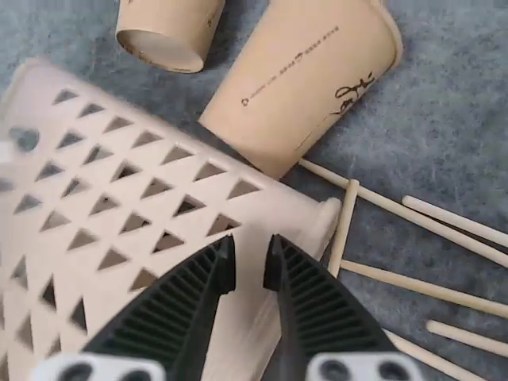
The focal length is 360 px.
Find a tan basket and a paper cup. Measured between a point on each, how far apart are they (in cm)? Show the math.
Tan basket: at (117, 196), depth ≈ 17.1 cm
Paper cup: at (313, 55), depth ≈ 16.0 cm
Gap in the image plane ≈ 11.0 cm
Depth gap = 17.1 - 16.0 = 1.1 cm
Distance = sqrt(gap in the image plane^2 + depth gap^2) = sqrt(11.0^2 + 1.1^2) = 11.1 cm
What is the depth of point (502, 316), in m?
0.164
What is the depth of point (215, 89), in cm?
22.4
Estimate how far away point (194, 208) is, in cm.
16.5
